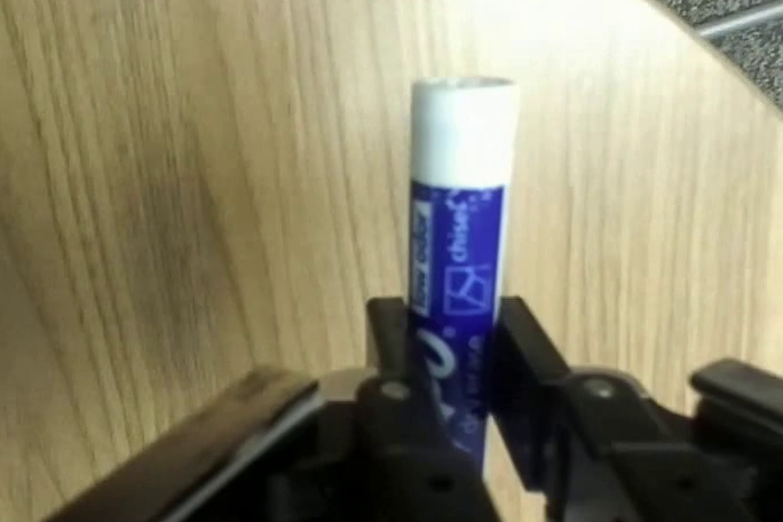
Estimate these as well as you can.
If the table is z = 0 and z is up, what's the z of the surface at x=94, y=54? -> 0.0 cm
